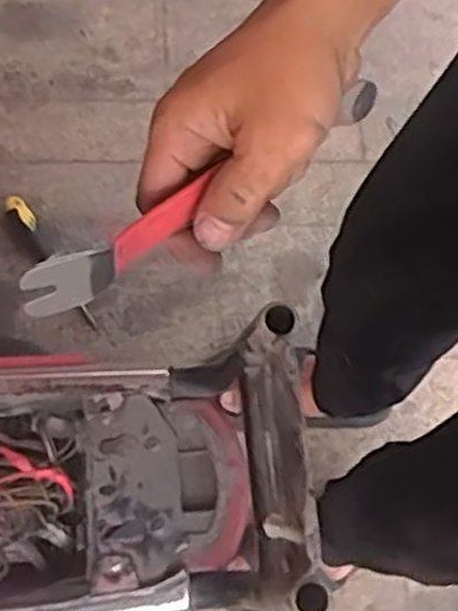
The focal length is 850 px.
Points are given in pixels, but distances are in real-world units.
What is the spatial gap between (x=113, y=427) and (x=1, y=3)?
2.816ft

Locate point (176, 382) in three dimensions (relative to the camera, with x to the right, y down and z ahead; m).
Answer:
(-0.037, 0.053, 0.595)

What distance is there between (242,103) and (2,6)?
100.6cm

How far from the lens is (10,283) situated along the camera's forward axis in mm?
1132

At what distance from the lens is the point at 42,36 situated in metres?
1.22

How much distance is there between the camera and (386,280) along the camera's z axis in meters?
0.63

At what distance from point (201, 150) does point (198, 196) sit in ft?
0.07

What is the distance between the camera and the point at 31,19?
1.22 metres

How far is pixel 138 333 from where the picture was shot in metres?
1.16

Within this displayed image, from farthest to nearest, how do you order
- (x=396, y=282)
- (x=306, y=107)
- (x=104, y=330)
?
(x=104, y=330), (x=396, y=282), (x=306, y=107)

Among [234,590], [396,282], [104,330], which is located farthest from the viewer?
[104,330]

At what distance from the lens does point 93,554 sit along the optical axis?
56.9cm

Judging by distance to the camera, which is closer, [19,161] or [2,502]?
[2,502]

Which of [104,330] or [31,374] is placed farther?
[104,330]

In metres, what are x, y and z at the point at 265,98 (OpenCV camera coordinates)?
(0.015, -0.083, 0.336)

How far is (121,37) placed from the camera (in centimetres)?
123.5

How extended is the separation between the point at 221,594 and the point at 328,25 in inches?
14.52

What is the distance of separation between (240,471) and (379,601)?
63.0 cm

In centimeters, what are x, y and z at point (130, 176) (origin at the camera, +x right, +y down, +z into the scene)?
(-13.9, -18.3, 119.3)

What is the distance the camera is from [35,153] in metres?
1.19

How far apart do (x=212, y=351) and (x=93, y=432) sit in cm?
58.4

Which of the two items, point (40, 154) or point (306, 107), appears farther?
point (40, 154)

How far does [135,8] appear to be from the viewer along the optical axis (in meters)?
1.25
